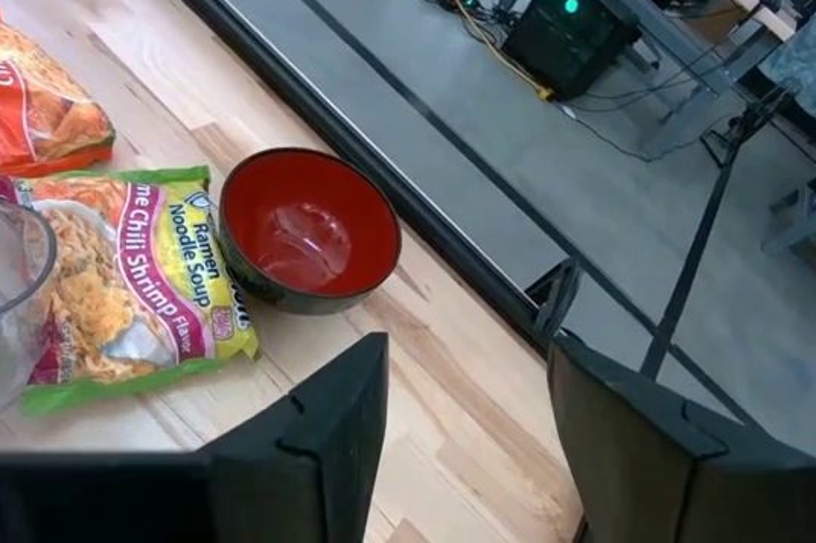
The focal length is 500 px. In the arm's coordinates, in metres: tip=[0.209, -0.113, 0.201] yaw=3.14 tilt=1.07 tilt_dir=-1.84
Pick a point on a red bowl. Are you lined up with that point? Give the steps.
Red bowl: pixel (308, 225)
Spot straight below the gripper: (265, 528)
Gap right in the picture ≈ -0.015 m (as if seen from straight overhead; perspective puts the point's pixel right of the landing spot)
Gap up in the picture ≈ 0.179 m
Picture right, in the arm's axes = (cos(yaw), sin(yaw)) = (cos(3.14), sin(3.14)) = (-1.000, 0.002)
Picture up, in the arm's axes = (-sin(yaw), cos(yaw)) = (-0.002, -1.000)
Move = gap right × picture right + gap up × picture up = -0.015 × (-1.000, 0.002) + 0.179 × (-0.002, -1.000) = (0.015, -0.179) m
New position = tip + move = (0.209, -0.113) + (0.015, -0.179) = (0.224, -0.292) m
Distance to move = √(0.015² + (-0.179)²) = 0.180 m
Lined up (within 0.02 m)? 0.180 ≥ 0.02, so no
